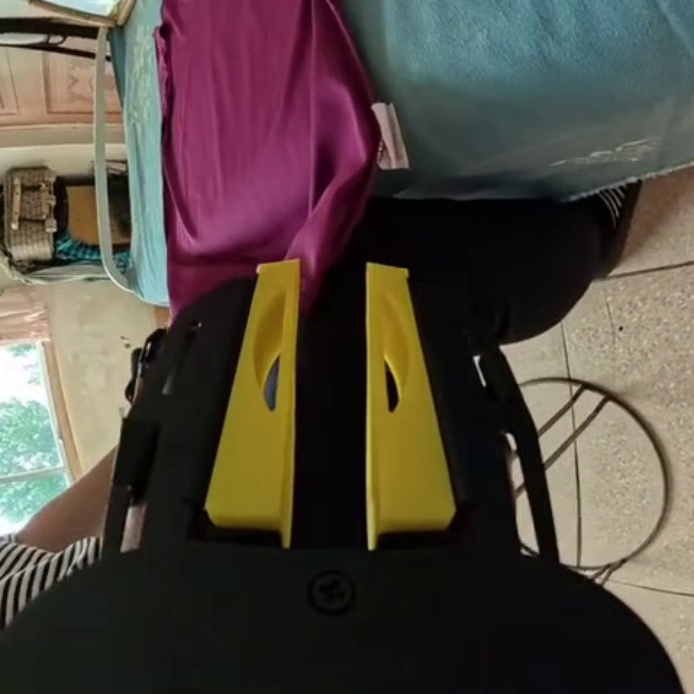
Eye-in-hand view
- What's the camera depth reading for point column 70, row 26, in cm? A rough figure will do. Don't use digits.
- Ninety-six centimetres
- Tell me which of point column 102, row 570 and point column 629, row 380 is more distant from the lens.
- Point column 629, row 380
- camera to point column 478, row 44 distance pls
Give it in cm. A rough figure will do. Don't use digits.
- Sixteen centimetres
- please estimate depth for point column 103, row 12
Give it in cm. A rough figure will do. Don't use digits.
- Eighty-eight centimetres
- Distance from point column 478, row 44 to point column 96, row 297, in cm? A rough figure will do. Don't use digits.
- Three hundred forty-seven centimetres
